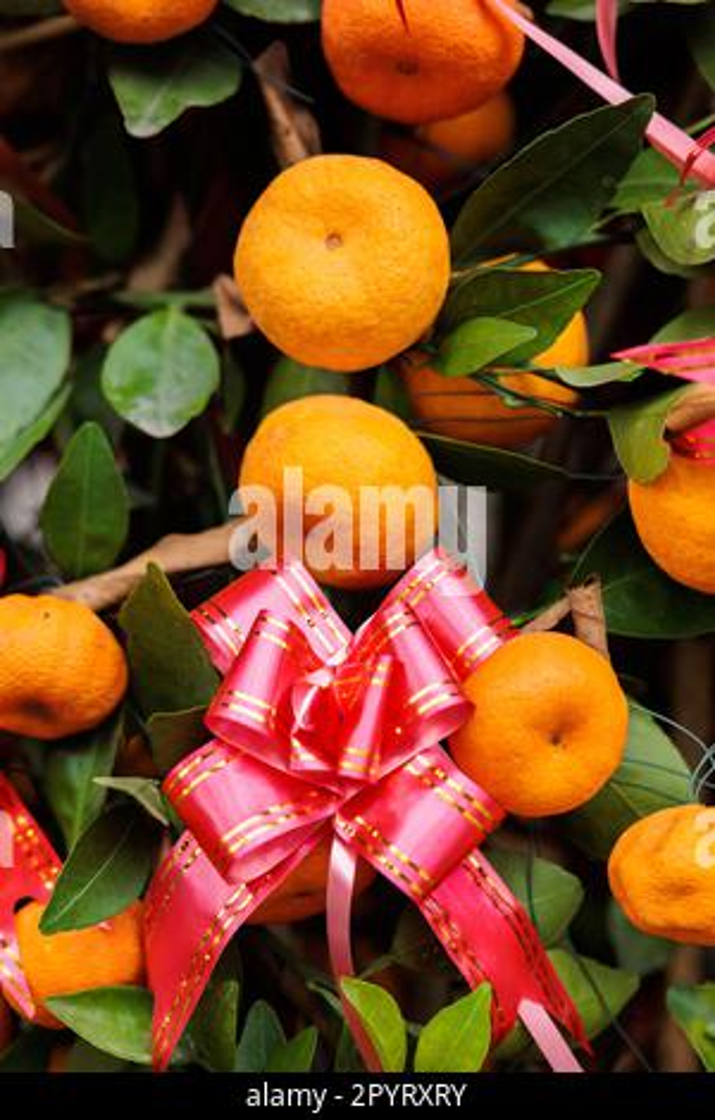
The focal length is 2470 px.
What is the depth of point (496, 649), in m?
0.600
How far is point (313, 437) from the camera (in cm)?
58.6
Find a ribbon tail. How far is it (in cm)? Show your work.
Location: (196, 932)
Edges: (153, 1064), (318, 835)
Span in the image = sqrt((318 - 153)^2 + (1064 - 835)^2) = 282 px
Physical span ≈ 6.8 cm
Depth = focal length * physical span / span in the image = 2470 * 6.8 / 282 = 59.6 cm
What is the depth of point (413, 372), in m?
0.635
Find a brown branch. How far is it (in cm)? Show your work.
Location: (160, 556)
Edges: (58, 596), (234, 530)
Span in the image = sqrt((234 - 58)^2 + (596 - 530)^2) = 188 px
Physical span ≈ 4.8 cm
Depth = focal length * physical span / span in the image = 2470 * 4.8 / 188 = 63.1 cm
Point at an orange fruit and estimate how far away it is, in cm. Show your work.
Location: (344, 263)
Edges: (327, 368), (358, 156)
Span in the image = sqrt((358 - 327)^2 + (368 - 156)^2) = 214 px
Physical span ≈ 5.1 cm
Depth = focal length * physical span / span in the image = 2470 * 5.1 / 214 = 58.9 cm
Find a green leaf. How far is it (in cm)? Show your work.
Location: (554, 184)
Edges: (456, 258), (651, 110)
Span in the image = sqrt((651 - 456)^2 + (258 - 110)^2) = 245 px
Physical span ≈ 6.2 cm
Depth = focal length * physical span / span in the image = 2470 * 6.2 / 245 = 62.5 cm
